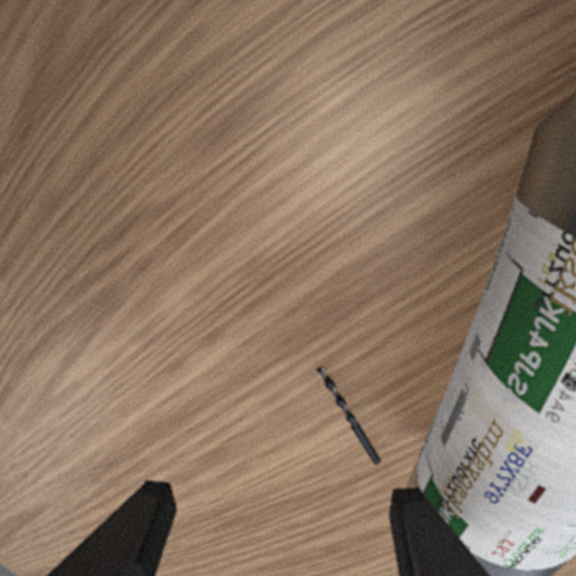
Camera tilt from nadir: 27 degrees
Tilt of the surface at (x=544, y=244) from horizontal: 72 degrees
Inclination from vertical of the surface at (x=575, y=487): 75 degrees
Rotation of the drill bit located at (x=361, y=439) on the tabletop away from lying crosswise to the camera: 62 degrees
